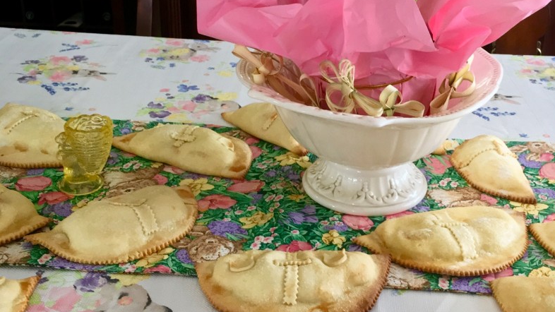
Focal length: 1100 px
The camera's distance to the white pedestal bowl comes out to 4.2 feet.
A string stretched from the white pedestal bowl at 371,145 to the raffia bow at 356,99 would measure 0.2 feet.
